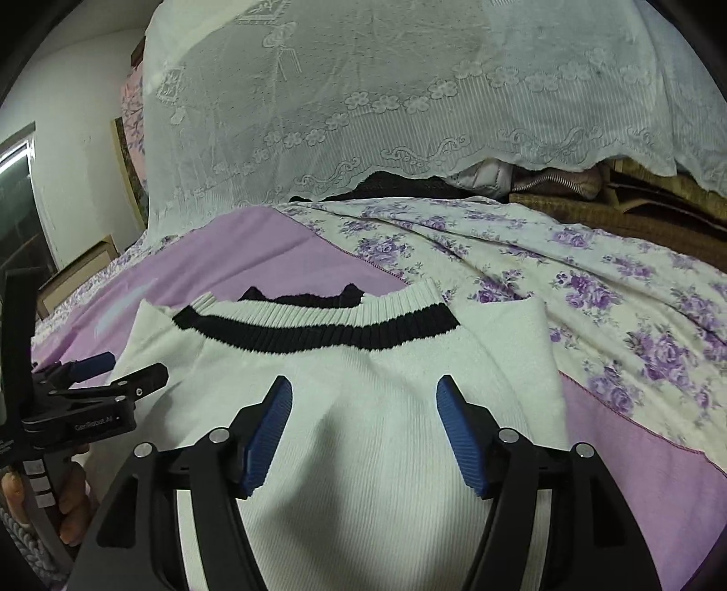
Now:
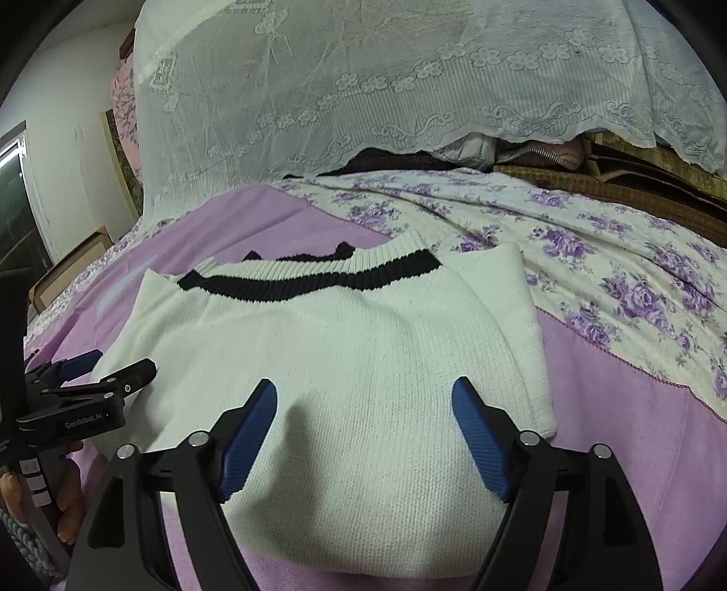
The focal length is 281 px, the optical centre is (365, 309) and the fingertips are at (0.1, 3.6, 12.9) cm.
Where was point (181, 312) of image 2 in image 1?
[175, 354]
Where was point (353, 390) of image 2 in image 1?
[362, 478]
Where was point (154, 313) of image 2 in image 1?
[147, 350]
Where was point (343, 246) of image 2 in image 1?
[350, 289]
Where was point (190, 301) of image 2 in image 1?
[185, 342]
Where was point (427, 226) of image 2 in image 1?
[442, 269]
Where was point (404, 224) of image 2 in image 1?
[417, 264]
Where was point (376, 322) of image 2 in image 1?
[385, 396]
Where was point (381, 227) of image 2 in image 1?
[391, 265]
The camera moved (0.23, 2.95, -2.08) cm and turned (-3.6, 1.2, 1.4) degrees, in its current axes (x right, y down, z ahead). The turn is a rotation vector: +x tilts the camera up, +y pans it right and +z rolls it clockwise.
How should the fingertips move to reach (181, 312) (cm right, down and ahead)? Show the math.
Match in image 1: (175, 354)
Lens distortion: too large to triangulate
Depth ~ 22.3 cm
Right of the camera ~ -17.4 cm
Down from the camera ~ 0.2 cm
From the fingertips = (right, down, depth) - fingertips = (-17.4, 0.2, 22.3) - (0.1, 3.6, 12.9) = (-17.5, -3.4, 9.4) cm
Between the fingers? no
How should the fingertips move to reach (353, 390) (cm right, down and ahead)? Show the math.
Match in image 1: (362, 478)
Lens distortion: too large to triangulate
Depth ~ 13.3 cm
Right of the camera ~ -0.6 cm
Down from the camera ~ 4.0 cm
From the fingertips = (right, down, depth) - fingertips = (-0.6, 4.0, 13.3) - (0.1, 3.6, 12.9) = (-0.7, 0.4, 0.4) cm
Between the fingers? yes
